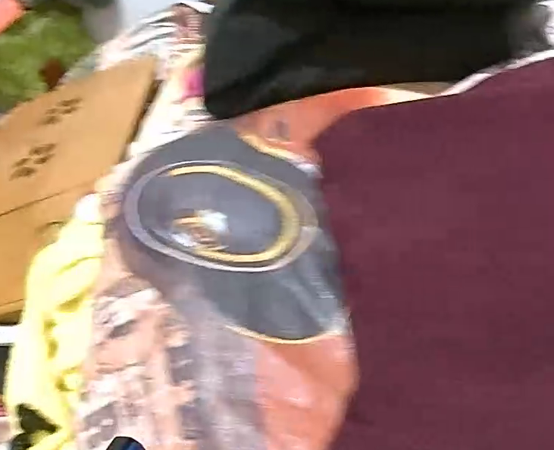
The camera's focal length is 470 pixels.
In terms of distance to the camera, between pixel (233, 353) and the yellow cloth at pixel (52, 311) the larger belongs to the yellow cloth at pixel (52, 311).
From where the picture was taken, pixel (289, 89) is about 30.7 cm away.
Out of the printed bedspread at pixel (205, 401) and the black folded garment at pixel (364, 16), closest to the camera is the printed bedspread.
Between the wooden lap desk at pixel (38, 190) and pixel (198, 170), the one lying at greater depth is the wooden lap desk at pixel (38, 190).
